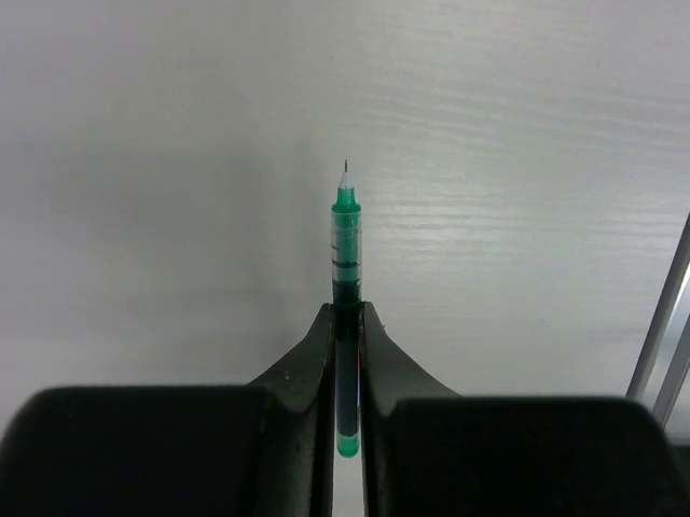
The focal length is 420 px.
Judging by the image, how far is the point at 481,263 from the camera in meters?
0.175

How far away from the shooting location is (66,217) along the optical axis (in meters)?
0.157

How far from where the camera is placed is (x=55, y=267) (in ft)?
0.535

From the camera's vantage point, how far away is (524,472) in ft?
0.101

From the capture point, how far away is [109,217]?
158 mm

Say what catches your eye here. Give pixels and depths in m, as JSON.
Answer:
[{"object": "dark pen", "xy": [345, 242], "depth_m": 0.130}]

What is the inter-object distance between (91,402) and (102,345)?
16.5 centimetres

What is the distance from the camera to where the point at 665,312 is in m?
0.190

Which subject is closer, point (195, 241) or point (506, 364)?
point (195, 241)

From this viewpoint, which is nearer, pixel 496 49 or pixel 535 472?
pixel 535 472

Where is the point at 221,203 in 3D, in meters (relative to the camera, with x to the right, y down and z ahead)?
(-0.049, -0.022, 0.159)

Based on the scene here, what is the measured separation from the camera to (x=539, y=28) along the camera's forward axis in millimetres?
146

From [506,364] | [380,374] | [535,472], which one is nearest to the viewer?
[535,472]

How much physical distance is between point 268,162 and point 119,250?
0.223 feet

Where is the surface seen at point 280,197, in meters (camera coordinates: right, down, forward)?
(-0.027, -0.024, 0.160)

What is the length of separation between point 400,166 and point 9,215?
0.482ft

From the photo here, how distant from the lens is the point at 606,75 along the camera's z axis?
154mm
